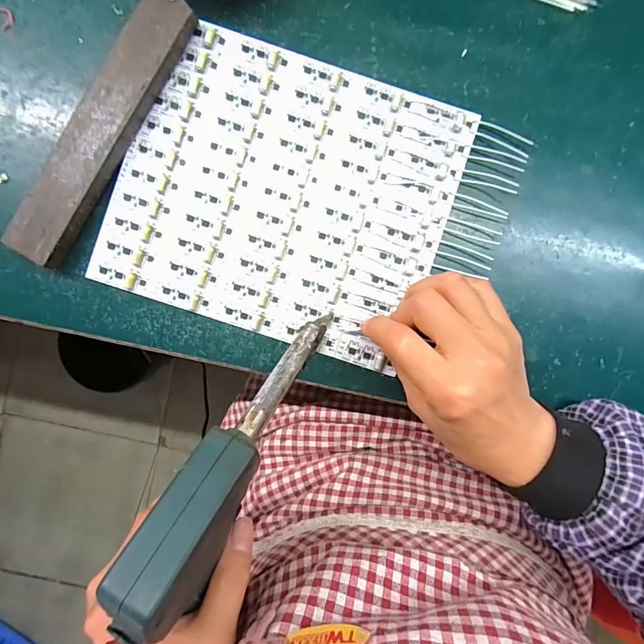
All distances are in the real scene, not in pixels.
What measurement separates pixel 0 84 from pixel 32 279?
13.9cm

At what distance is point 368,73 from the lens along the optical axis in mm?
282

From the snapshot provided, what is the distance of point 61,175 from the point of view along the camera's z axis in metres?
0.267

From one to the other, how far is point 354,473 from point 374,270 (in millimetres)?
167

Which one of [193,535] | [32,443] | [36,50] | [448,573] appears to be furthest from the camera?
[32,443]

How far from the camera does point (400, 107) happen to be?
0.922 ft

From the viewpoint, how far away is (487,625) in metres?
0.182

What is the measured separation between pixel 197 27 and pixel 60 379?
945 millimetres

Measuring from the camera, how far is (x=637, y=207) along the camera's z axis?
28.6 cm

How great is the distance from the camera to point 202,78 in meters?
0.280

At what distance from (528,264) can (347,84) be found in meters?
0.183

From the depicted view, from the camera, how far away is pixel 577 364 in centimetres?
28.7

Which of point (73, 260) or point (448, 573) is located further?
point (73, 260)

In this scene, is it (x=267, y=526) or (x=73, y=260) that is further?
(x=267, y=526)

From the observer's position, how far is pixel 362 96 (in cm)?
28.1

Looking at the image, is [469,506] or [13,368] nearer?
[469,506]

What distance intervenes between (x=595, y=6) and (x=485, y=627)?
15.56 inches

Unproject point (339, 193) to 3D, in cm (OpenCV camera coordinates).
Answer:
(1.3, -9.2, 28.3)

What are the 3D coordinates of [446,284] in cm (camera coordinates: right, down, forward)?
(7.0, -2.1, 22.1)

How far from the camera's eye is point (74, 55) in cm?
27.8

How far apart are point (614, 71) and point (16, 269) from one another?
1.490ft

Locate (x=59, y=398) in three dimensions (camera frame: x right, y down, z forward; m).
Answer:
(-0.644, 0.187, 0.968)

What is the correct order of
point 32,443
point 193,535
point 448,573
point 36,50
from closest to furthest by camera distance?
point 193,535 < point 448,573 < point 36,50 < point 32,443
